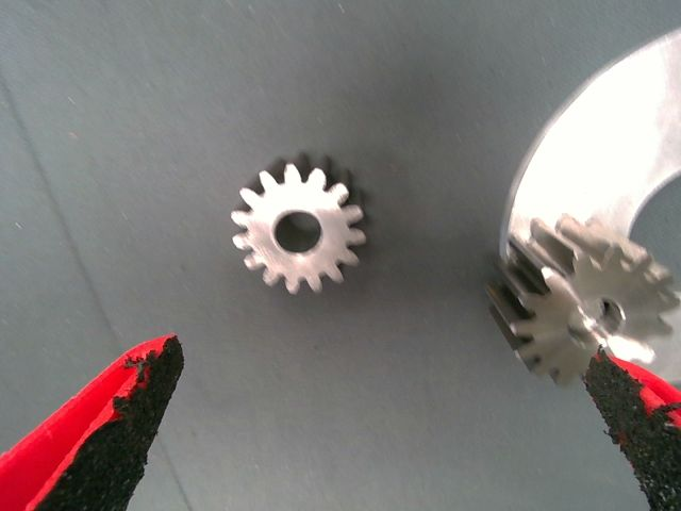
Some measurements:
Question: How far does the camera sit from point (652, 227)? Answer in a sentence.
Answer: Measured from the camera, point (652, 227) is 15.7 cm away.

Question: what depth is the larger gear at pixel (580, 313) at
Answer in a sentence.
Answer: Along the camera's viewing axis, the larger gear at pixel (580, 313) is 13.2 cm out.

Question: point (428, 360) further from lens than point (314, 118)
Answer yes or no.
Answer: yes

Question: What's the depth of the loose smaller gear at pixel (298, 231) in this frame? Answer in a sentence.
Answer: From where the picture was taken, the loose smaller gear at pixel (298, 231) is about 14.4 cm away.

Question: Under 8.4 cm from the camera, point (299, 82)? Answer yes or no.
Answer: no

Question: i need the depth for point (426, 160)
Answer in a sentence.
Answer: The distance from the camera to point (426, 160) is 14.8 cm.

